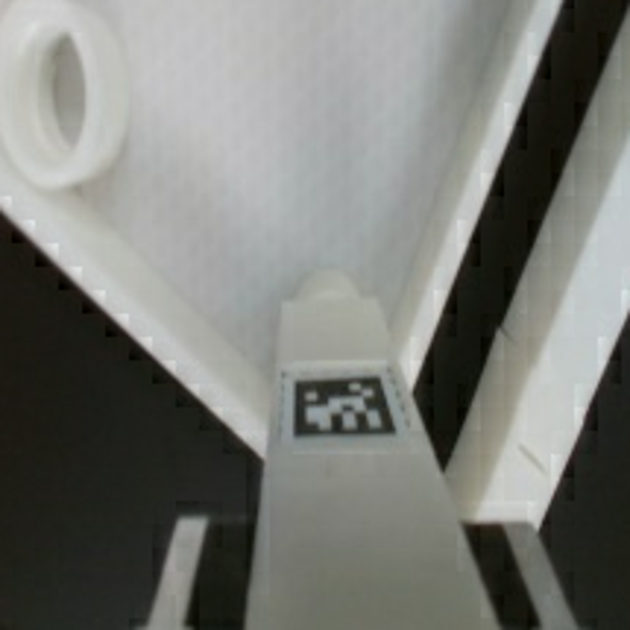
true distance the point at (397, 65) to the point at (24, 426):
16.4 cm
the point at (605, 420) ↔ the point at (159, 221) distance:
18.0 cm
depth at the point at (605, 420):
18.5 cm
